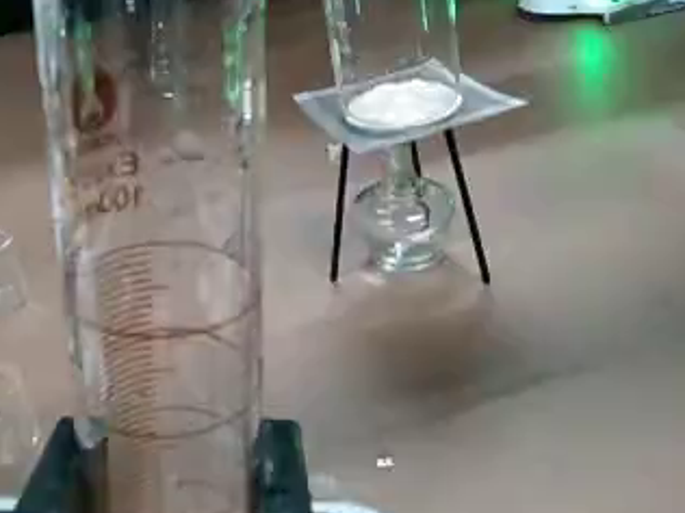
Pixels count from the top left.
<question>depth from camera for the graduated cylinder at (146, 200)
Give it in cm.</question>
<answer>11.7</answer>
<question>Do you think the spot at pixel (20, 107) or the spot at pixel (311, 511) is closer to the camera?</question>
<answer>spot at pixel (311, 511)</answer>
<question>How far is the graduated cylinder at (146, 200) away from the spot at pixel (40, 440), in cm?</question>
<answer>46.5</answer>
<question>How far back from the lens is the spot at pixel (7, 247), in cm?</question>
<answer>65.9</answer>
<question>please estimate depth for the spot at pixel (22, 172)
Give it in cm.</question>
<answer>93.6</answer>
<question>Is the spot at pixel (334, 470) less than 20 cm away from where the picture was taken?</question>
<answer>No</answer>
